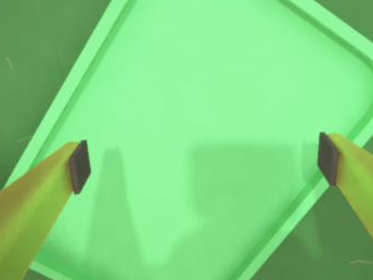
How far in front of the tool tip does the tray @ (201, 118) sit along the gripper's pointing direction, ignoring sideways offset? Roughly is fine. 0.04m.
